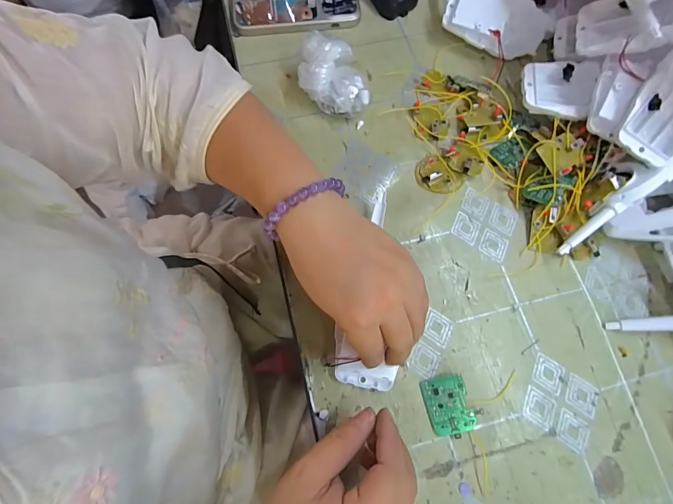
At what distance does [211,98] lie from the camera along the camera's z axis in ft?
0.840

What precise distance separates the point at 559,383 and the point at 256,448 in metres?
0.298

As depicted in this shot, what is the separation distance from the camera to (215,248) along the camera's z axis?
0.450m

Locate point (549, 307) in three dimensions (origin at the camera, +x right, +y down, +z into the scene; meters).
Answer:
(0.193, 0.051, 0.320)

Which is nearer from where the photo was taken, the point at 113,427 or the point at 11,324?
the point at 11,324

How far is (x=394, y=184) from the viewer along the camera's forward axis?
35.5 cm

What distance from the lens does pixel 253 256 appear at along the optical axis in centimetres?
45.3

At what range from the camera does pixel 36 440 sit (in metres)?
0.184

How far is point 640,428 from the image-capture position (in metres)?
0.289

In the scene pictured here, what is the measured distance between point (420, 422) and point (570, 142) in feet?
0.947

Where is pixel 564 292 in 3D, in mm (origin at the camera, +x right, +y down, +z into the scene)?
(210, 38, 326)

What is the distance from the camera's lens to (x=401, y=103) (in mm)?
392

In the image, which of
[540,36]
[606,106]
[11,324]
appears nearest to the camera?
[11,324]

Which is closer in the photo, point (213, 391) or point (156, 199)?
point (213, 391)

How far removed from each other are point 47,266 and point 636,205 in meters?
0.446

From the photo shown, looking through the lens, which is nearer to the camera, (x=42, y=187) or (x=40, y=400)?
(x=40, y=400)

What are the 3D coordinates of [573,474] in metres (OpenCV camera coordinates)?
(0.186, 0.175, 0.278)

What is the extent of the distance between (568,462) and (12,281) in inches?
15.62

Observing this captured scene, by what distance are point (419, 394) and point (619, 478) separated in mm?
165

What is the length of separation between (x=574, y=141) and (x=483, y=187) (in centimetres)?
8.8

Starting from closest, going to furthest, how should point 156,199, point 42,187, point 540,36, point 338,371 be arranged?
point 42,187, point 338,371, point 540,36, point 156,199

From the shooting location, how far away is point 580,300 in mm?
324

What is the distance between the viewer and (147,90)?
0.264 meters
